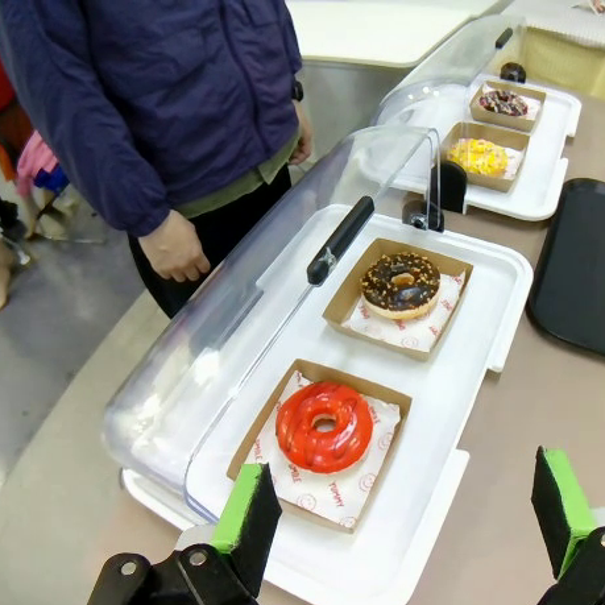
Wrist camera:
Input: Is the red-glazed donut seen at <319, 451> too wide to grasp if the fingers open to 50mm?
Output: yes
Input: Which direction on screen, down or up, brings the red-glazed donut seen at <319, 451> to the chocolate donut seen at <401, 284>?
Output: up
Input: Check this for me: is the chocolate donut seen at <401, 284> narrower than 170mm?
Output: yes
